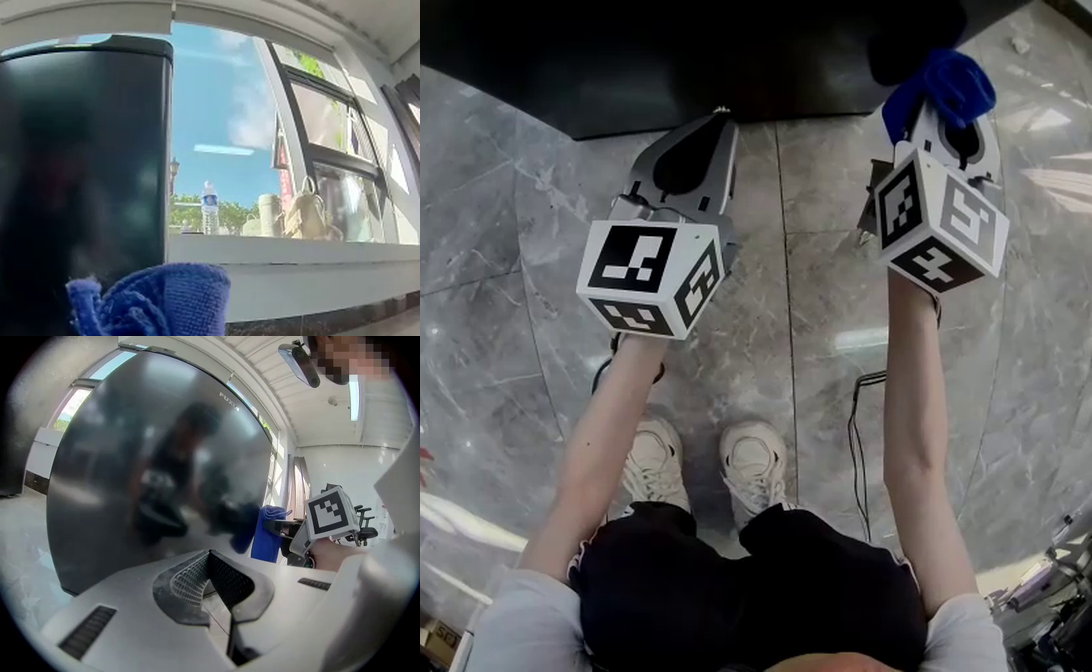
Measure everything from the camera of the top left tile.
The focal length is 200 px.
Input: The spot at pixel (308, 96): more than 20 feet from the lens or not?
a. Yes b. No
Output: b. No
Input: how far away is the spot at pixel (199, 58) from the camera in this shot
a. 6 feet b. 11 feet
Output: a. 6 feet
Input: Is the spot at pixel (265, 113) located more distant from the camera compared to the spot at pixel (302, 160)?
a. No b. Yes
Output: b. Yes
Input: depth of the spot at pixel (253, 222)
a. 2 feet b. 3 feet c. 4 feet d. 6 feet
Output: c. 4 feet
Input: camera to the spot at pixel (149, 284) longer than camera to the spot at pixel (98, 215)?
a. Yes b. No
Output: b. No
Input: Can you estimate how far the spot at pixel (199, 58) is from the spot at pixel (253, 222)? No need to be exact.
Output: 5 feet
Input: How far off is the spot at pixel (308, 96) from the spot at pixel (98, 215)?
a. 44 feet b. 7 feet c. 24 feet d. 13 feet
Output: b. 7 feet
